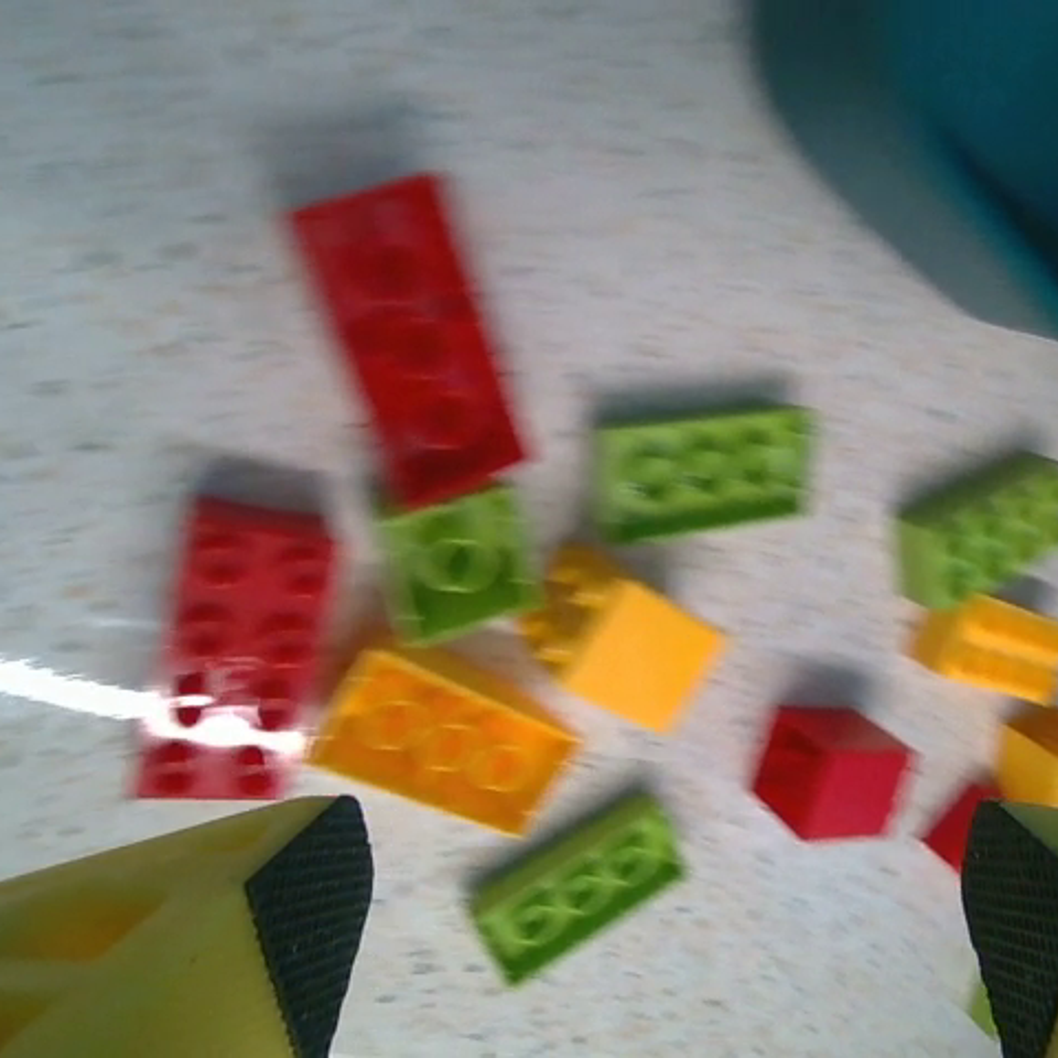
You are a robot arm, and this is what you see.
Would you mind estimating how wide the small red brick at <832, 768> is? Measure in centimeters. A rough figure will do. I'd put it at 5 cm.
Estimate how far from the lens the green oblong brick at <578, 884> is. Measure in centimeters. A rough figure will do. Its depth is about 25 cm.
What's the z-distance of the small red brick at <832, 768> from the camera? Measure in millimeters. Maybe 261 mm.
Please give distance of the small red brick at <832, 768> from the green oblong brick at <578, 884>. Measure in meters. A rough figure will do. They're about 0.08 m apart.
